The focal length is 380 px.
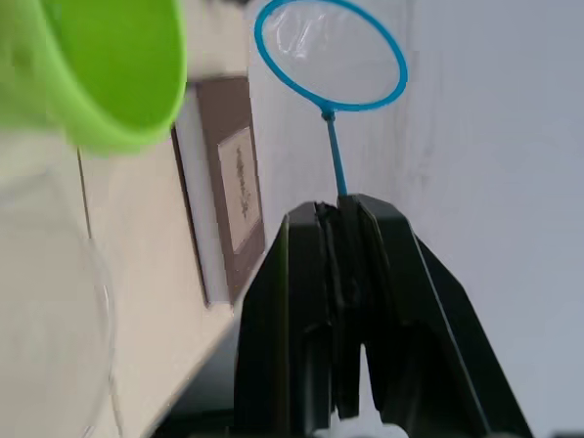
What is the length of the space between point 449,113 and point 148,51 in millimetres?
542

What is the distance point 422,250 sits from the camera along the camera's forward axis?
0.230 feet

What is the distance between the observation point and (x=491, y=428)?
0.06m

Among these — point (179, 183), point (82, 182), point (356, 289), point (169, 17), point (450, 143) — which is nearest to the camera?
point (356, 289)

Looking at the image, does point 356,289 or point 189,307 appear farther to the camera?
point 189,307

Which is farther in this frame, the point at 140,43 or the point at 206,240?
the point at 206,240

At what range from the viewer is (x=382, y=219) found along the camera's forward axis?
7.3cm

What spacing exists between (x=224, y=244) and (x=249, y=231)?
3.10 inches

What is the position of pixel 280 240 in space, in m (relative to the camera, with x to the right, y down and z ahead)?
(-0.002, 0.004, 0.074)

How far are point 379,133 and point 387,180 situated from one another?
8.3cm

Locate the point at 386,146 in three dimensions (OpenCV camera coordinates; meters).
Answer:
(0.161, -0.124, 0.649)

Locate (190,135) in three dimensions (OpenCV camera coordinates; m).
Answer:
(-0.104, -0.086, 0.393)

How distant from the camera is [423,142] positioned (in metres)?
0.64

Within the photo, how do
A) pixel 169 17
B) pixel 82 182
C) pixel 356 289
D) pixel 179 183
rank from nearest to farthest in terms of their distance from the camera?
pixel 356 289 < pixel 169 17 < pixel 82 182 < pixel 179 183

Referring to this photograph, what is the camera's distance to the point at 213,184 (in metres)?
0.43

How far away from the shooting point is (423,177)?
2.151ft

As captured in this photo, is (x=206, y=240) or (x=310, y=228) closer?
(x=310, y=228)

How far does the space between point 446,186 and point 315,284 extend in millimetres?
649

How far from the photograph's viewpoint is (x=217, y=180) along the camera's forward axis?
1.407 feet

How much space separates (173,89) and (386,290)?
0.16 metres

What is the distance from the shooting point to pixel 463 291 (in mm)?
66

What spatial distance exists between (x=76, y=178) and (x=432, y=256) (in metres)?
0.26

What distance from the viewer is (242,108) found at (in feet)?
1.59
